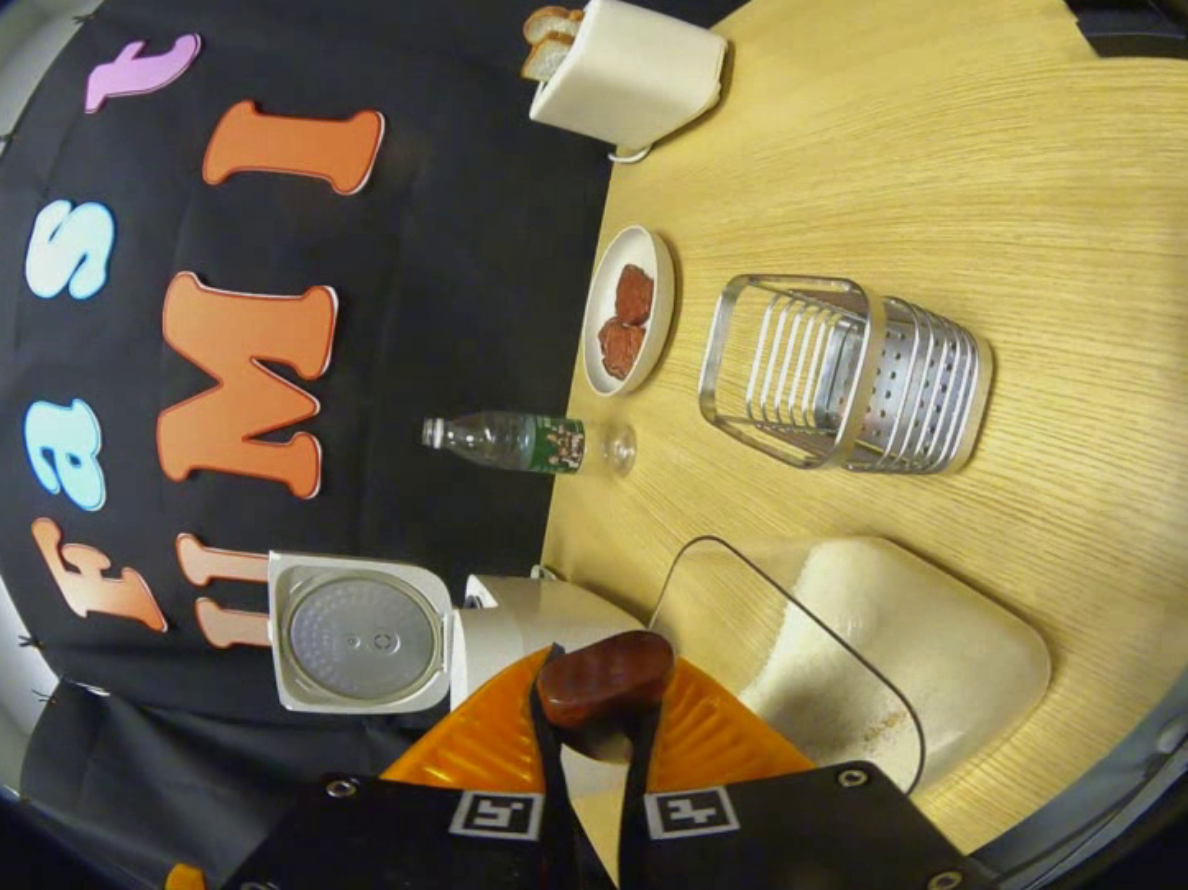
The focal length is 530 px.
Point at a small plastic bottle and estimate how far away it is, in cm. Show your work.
Location: (505, 442)
Opposite edges: (422, 432), (633, 452)
Apparent size = sqrt((633 - 422)^2 + (452 - 432)^2) = 212 px
Physical size: about 21.7 cm
Depth = focal length * physical size / apparent size = 530 * 21.7 / 212 = 54.2 cm
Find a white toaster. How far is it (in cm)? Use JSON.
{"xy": [630, 73], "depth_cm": 36.2}
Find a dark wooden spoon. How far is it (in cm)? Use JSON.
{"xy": [603, 678], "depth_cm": 10.3}
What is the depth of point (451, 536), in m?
0.854
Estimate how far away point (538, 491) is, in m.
0.879
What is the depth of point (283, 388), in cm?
70.4
